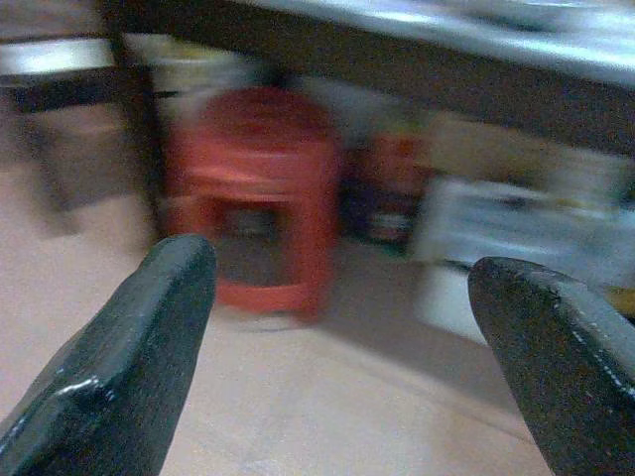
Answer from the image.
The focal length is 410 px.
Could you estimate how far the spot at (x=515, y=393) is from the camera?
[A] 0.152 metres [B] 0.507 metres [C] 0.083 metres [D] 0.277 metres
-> [C] 0.083 metres
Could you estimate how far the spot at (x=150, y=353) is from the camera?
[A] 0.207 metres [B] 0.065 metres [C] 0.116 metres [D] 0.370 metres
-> [B] 0.065 metres
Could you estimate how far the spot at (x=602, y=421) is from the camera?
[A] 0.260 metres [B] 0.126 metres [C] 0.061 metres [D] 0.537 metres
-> [C] 0.061 metres
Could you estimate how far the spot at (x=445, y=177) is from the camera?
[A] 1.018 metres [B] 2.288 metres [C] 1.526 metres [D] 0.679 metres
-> [A] 1.018 metres
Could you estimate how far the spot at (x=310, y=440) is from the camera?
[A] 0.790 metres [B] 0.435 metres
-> [A] 0.790 metres
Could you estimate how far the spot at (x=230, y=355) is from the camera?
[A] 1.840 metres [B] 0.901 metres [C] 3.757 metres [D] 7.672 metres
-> [B] 0.901 metres
